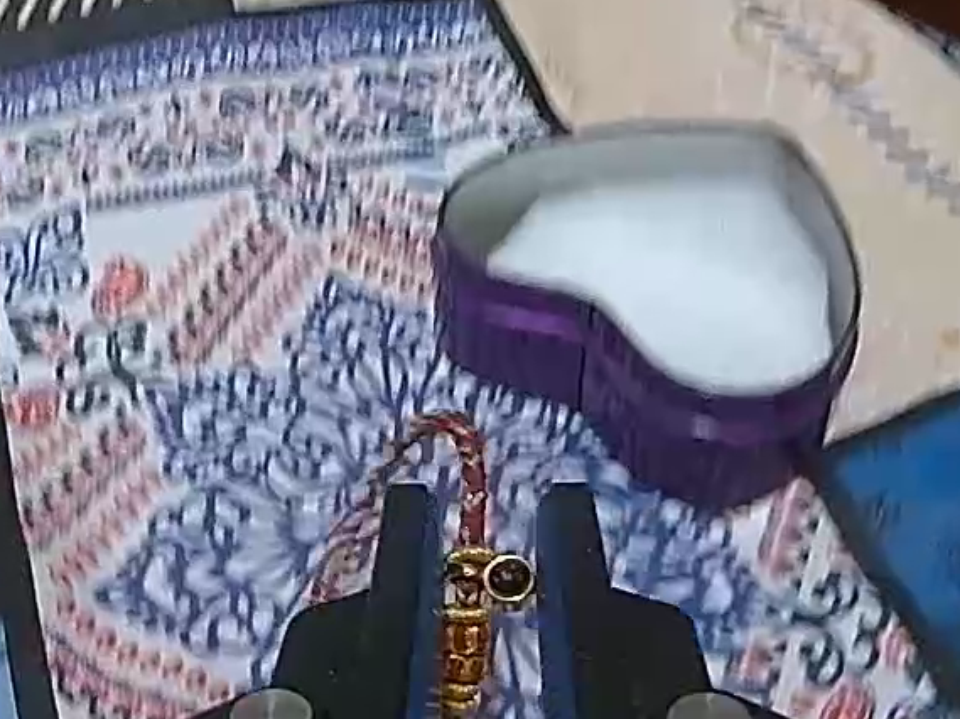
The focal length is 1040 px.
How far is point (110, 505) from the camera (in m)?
0.20
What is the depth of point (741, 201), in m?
0.26
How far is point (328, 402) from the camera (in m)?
0.23
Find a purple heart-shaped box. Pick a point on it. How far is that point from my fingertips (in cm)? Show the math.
Where the fingertips would meet: pixel (491, 529), depth ≈ 13.1 cm
Purple heart-shaped box: pixel (702, 446), depth ≈ 20.5 cm
Ahead = object depth - fingertip depth = 20.5 - 13.1 = 7.4 cm
Right of the fingertips ≈ 4.3 cm
Down from the fingertips ≈ 0.3 cm
Distance = √(ahead² + right² + down²) = √(7.4² + 4.3² + 0.3²) = 8.6 cm
